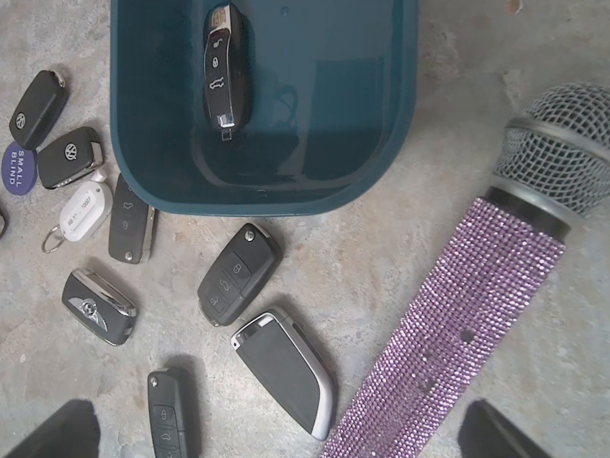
Work out how far the purple rhinestone microphone near x=452, y=311 is from the camera's viewpoint. [inches] Tell me briefly.
Answer:
6.7 inches from the camera.
What is the forward (approach-axis) distance from the jaw tips to the silver-trimmed fob near x=227, y=72 (inches)? Tell me briefly.
Answer:
Approximately 7.6 inches.
Does the purple rhinestone microphone near x=452, y=311 lie left or right of the jaws? Tell me briefly.
Answer:
The purple rhinestone microphone near x=452, y=311? right.
What is the up/down distance the TCP must travel in the tool frame to align with the silver-trimmed fob near x=227, y=72 (inches)? Tell me briefly.
Answer:
A correction of 1.7 inches up.
how much do we shift the wrist sideways to center the fingers on the silver-trimmed fob near x=227, y=72
[inches] Answer in a sentence.
Answer:
My estimate is 1.4 inches left.
